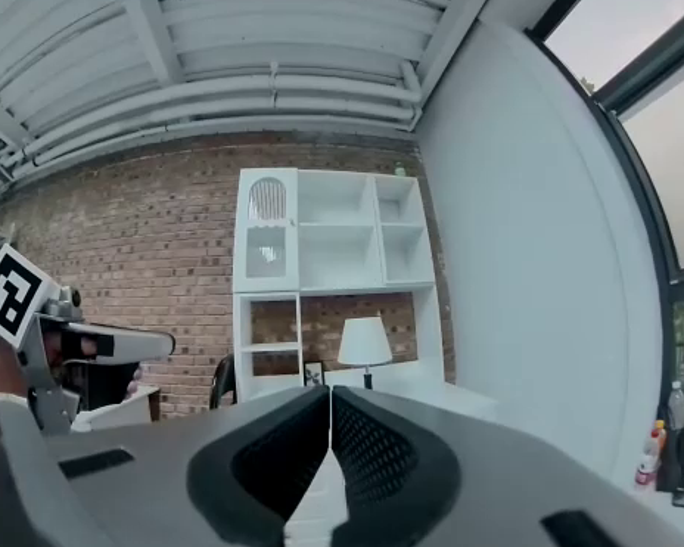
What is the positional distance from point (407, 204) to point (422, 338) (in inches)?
31.81

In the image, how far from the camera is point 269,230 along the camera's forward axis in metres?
1.005

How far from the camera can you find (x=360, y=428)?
7.9 cm

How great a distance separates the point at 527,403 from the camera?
0.786m

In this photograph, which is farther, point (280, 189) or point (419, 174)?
point (419, 174)

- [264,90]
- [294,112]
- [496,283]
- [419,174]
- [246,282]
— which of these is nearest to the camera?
[246,282]

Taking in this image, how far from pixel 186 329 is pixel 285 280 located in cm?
73.8

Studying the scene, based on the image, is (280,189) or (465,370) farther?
(465,370)

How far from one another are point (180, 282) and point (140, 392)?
68.9cm

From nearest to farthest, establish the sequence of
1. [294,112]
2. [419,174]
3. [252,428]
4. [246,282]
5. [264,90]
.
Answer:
1. [252,428]
2. [246,282]
3. [264,90]
4. [294,112]
5. [419,174]

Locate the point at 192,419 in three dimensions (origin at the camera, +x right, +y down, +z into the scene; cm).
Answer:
(-5.5, 5.3, 6.2)

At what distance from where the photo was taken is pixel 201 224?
126.5 centimetres

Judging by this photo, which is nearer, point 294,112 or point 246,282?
point 246,282

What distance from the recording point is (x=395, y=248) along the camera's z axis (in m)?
1.372

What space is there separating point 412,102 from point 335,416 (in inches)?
69.83

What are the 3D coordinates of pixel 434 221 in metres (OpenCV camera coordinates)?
(0.678, -0.382, 1.561)

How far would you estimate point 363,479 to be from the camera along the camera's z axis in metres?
0.071

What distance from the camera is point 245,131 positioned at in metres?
1.476

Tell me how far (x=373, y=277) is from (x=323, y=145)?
1.109 m

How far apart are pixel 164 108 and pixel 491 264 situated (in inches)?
91.78

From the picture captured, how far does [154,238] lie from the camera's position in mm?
1191

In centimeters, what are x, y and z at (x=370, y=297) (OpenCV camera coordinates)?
(17.6, 14.4, 134.8)

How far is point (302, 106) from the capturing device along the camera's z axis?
1286 mm
